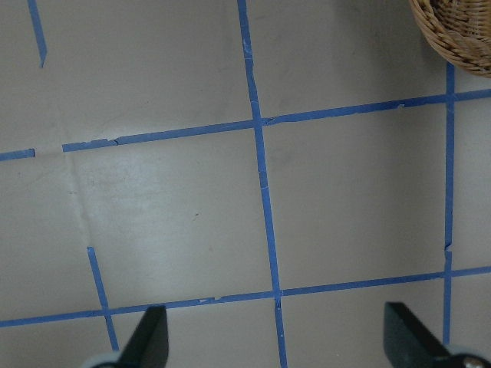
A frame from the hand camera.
- What lateral offset separates the basket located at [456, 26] from the gripper's fingertips?
- Roughly 0.223 metres to the right.
- At what distance from the camera does the basket appear?
- That's 0.399 metres.
